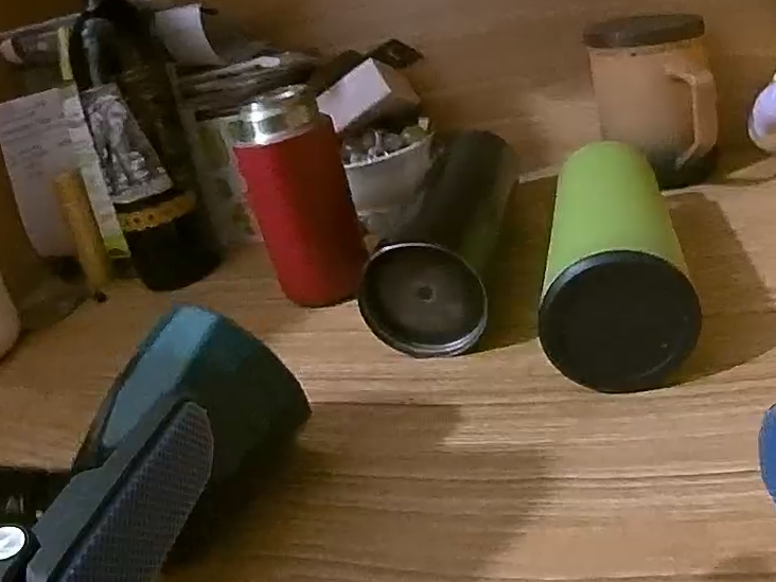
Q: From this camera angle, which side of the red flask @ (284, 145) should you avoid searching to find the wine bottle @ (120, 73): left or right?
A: right
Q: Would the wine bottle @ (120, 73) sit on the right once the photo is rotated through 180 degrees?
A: yes
